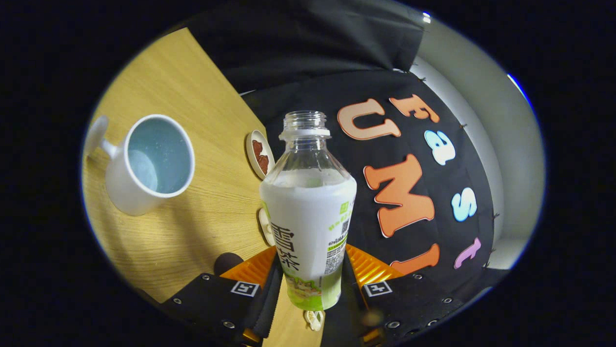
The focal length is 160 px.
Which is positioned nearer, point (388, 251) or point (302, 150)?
point (302, 150)

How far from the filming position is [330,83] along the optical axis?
3.053 ft

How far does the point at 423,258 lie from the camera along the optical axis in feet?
1.610

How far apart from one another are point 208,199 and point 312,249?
0.276m

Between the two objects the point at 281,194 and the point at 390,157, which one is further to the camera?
the point at 390,157

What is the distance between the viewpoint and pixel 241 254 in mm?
271

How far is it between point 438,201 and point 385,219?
32.0 centimetres

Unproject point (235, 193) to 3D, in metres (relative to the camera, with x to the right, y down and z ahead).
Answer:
(-0.183, 0.056, 0.374)

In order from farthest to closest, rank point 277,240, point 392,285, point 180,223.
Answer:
point 180,223, point 277,240, point 392,285

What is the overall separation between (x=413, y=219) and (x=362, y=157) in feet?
1.322

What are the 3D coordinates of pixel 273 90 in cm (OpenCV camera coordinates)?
(-23.9, -64.9, 93.7)

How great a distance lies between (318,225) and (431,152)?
2.979 feet

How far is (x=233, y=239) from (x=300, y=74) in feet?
3.725

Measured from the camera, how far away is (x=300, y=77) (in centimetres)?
93.2

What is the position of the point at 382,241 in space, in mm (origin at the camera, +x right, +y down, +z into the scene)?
(307, 322, 553)

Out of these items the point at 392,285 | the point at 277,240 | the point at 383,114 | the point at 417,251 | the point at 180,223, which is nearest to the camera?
the point at 392,285

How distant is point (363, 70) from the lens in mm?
981

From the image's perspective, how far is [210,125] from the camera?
1.194 ft

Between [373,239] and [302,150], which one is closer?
[302,150]

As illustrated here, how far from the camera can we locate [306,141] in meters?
0.090

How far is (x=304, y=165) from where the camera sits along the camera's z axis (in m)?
0.086

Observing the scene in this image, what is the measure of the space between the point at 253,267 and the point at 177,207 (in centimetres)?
19.3

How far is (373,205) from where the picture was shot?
24.06 inches
